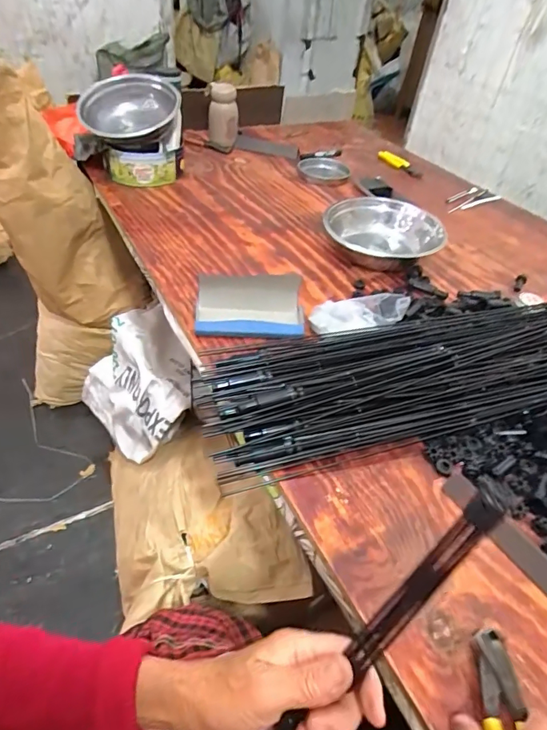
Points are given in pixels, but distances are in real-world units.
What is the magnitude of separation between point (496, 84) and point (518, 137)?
23.7 centimetres

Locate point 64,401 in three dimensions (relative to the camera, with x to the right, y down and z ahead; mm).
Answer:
(-713, 121, 1492)

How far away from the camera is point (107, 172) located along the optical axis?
41.16 inches

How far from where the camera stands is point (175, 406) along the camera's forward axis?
940 millimetres

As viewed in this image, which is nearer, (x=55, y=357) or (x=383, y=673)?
(x=383, y=673)

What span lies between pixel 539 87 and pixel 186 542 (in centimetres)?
204.4

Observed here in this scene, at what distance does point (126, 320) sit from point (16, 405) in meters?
0.773

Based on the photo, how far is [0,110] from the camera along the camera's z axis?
868 millimetres

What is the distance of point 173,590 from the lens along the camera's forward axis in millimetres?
833

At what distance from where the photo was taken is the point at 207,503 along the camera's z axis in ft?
2.856

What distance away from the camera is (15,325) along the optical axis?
1.897 m

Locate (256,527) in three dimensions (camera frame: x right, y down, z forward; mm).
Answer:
(-30, 279, 781)

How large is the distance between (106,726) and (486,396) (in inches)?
20.18

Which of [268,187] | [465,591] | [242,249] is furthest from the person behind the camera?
[268,187]

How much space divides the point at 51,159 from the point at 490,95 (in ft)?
6.011

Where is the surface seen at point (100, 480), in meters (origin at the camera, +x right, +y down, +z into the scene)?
(-0.522, 0.345, 1.331)

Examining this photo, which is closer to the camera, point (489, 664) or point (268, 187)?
point (489, 664)

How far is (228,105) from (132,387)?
2.571 ft

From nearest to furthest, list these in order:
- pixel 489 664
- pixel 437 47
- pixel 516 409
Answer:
pixel 489 664 → pixel 516 409 → pixel 437 47

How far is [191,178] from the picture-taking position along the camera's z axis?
1.071 metres

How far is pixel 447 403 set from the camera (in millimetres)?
564

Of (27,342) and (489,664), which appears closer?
(489,664)

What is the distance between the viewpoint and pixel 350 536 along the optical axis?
0.462m
